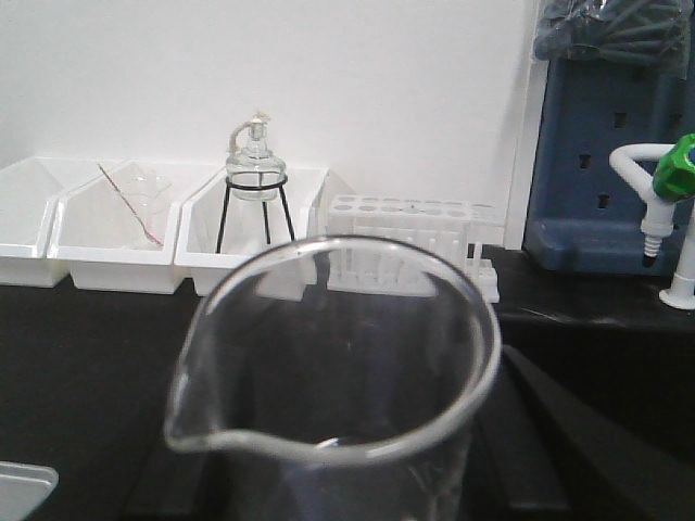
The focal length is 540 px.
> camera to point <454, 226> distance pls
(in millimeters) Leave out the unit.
687
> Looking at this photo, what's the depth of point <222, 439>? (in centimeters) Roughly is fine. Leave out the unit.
8
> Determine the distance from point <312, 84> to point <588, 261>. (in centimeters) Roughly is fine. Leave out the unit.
45
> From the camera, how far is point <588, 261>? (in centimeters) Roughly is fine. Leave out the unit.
72
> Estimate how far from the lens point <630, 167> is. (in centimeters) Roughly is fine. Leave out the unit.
55
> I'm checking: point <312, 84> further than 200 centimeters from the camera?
no
